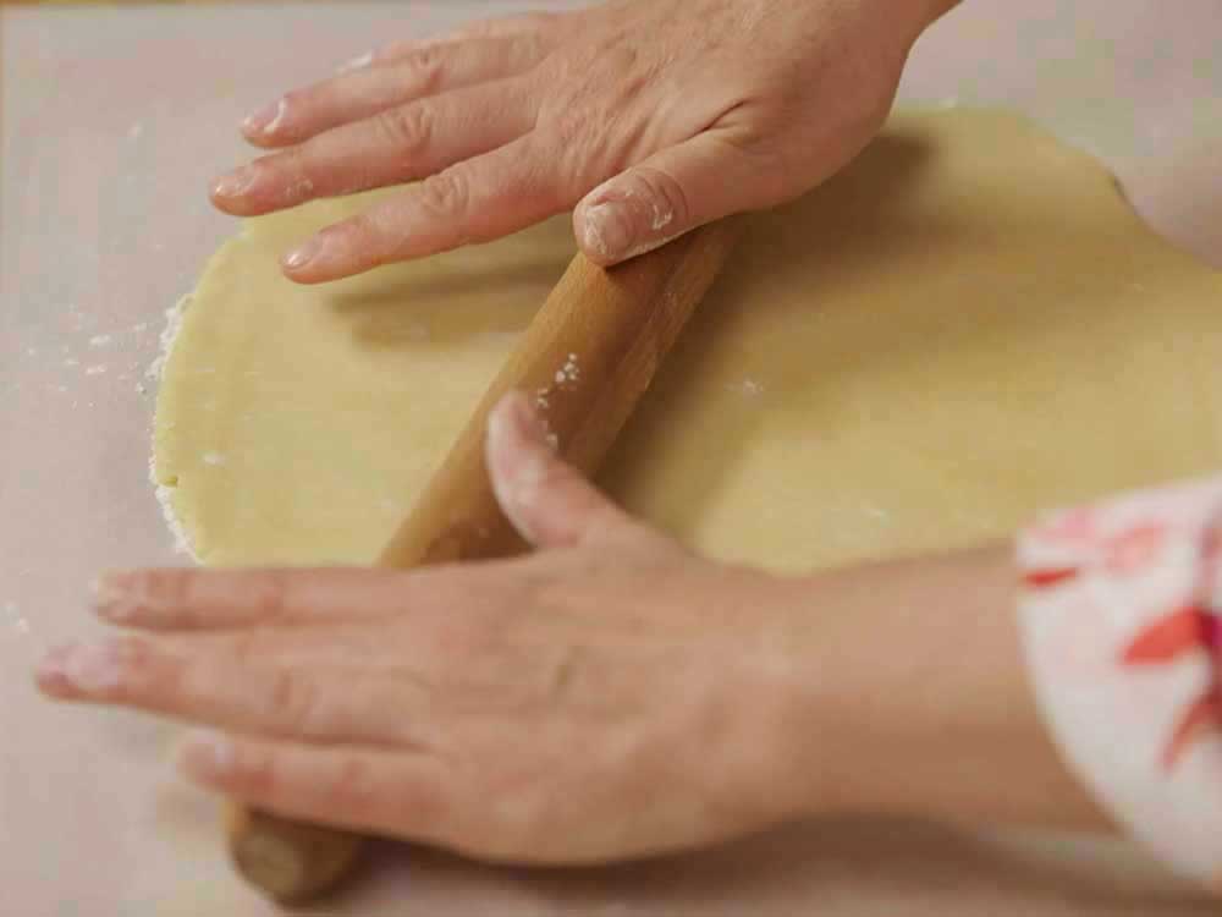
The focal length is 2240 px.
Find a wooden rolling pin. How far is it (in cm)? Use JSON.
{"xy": [462, 503], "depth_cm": 53.6}
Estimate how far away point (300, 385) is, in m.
0.626
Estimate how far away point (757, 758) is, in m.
0.467
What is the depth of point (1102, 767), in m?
0.442
